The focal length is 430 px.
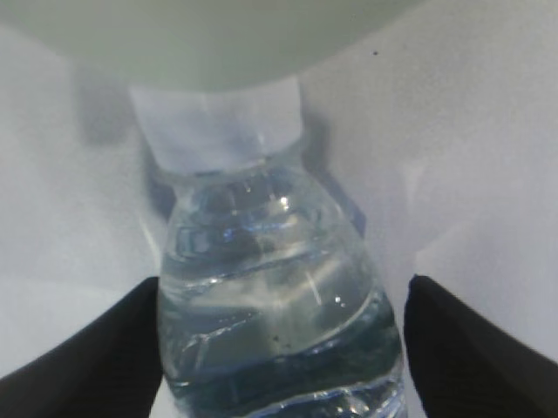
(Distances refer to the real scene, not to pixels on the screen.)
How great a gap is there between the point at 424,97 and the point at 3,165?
4.51 inches

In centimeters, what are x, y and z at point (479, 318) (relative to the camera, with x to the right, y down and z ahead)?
(4.3, 2.7, 9.4)

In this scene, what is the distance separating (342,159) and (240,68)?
1.52 inches

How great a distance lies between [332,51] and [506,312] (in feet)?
0.377

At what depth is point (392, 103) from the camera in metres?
0.119

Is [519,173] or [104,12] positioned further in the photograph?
[519,173]

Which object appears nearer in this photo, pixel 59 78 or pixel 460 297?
pixel 59 78

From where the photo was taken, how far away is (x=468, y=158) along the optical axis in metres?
0.129

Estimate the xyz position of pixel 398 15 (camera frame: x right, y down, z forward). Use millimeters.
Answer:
(30, -46, 110)

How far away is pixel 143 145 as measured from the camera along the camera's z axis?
0.381 ft

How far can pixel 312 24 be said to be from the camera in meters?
0.109

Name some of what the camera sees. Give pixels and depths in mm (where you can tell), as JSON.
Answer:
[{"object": "pale plate", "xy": [217, 36], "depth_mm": 107}, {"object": "water bottle", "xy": [279, 331]}]

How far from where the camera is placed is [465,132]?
0.126 m

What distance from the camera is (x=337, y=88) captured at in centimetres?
11.6

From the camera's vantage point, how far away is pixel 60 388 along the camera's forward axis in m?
0.069

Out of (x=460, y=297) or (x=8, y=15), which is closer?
(x=8, y=15)

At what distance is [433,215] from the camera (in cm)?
13.6

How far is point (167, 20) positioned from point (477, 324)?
9.8 cm
